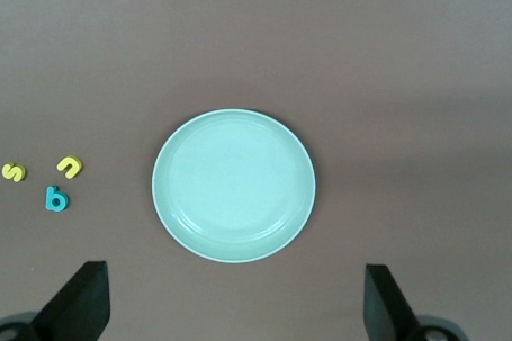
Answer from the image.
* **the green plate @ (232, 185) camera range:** 55.1 cm
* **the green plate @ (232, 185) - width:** 20.1 cm
